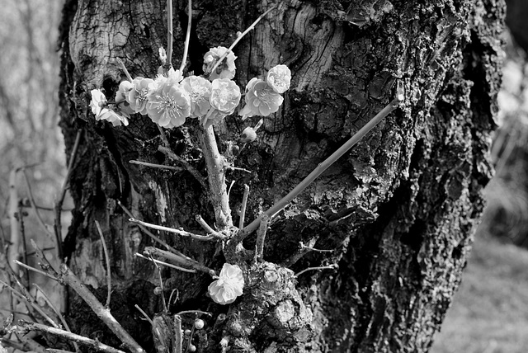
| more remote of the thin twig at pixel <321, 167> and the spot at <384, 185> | The spot at <384, 185>. |
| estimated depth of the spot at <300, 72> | 569 mm. |
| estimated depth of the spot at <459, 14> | 573 mm. |
